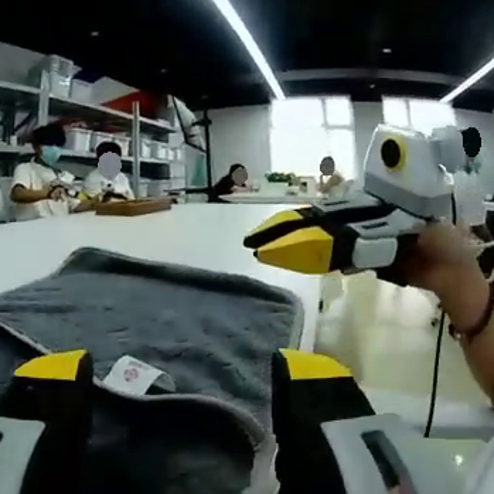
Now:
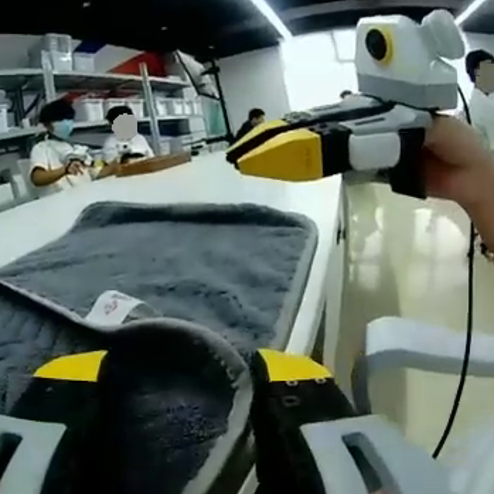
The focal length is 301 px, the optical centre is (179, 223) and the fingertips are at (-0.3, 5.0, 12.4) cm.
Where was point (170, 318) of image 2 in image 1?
[197, 394]
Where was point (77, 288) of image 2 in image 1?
[77, 339]
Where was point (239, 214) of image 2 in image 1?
[232, 284]
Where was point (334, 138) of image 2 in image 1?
[344, 239]
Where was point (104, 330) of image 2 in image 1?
[129, 397]
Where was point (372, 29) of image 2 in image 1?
[389, 138]
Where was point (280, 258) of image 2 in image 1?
[274, 334]
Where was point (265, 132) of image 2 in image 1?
[282, 224]
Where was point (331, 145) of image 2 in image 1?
[340, 245]
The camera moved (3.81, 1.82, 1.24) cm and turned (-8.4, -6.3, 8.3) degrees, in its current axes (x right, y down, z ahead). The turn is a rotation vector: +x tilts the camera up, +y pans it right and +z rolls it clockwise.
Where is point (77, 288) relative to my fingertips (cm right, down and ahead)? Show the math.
Same point in image 1: (77, 339)
Lens distortion: noticeable, but triangulation still works here
Corrected for the turn = (77, 339) rotated by (8.4, 6.3, -8.3) degrees = (130, 298)
Shift in x = 130 - 77 = 53 px
Pixels from centre = 130 - 179 = -49 px
Depth = (focal length · move right - pixels from centre · move ahead) / shift = (301 · 3.81 - (-49) · 1.24) / 53 = (1146.81 - (-60.76)) / 53 = 1207.57 / 53 = 22.8 cm
Right of the camera ≈ -8.2 cm
Down from the camera ≈ 5.2 cm
Offset = (right, down, depth) - fingertips = (-8.2, 5.2, 22.8) - (-0.3, 5.0, 12.4) = (-7.9, 0.2, 10.4) cm
Between the fingers? no
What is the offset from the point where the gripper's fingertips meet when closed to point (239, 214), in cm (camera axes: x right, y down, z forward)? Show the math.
Same point in image 1: (232, 284)
Lens distortion: small
Corrected for the turn = (232, 284) rotated by (8.4, 6.3, -8.3) degrees = (271, 229)
Shift in x = 271 - 239 = 32 px
Pixels from centre = 271 - 179 = 92 px
Depth = (focal length · move right - pixels from centre · move ahead) / shift = (301 · 3.81 - 92 · 1.24) / 32 = (1146.81 - 114.08) / 32 = 1032.73 / 32 = 32.3 cm
Right of the camera = (x - centre x) · depth / focal length = (239 - 179) · 32.3 / 301 = 6.4 cm
Down from the camera = (y - centre y) · depth / focal length = (214 - 223) · 32.3 / 301 = -1.0 cm
Offset = (right, down, depth) - fingertips = (6.4, -1.0, 32.3) - (-0.3, 5.0, 12.4) = (6.7, -6.0, 19.9) cm
Between the fingers? no
